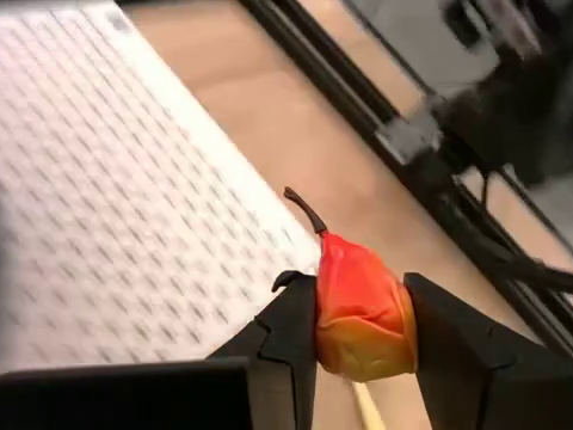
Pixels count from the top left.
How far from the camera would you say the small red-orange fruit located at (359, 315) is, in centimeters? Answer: about 8.5 centimeters
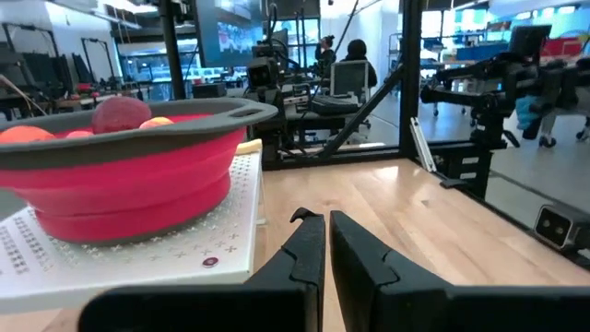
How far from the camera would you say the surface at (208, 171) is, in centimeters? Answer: about 20.1 centimeters
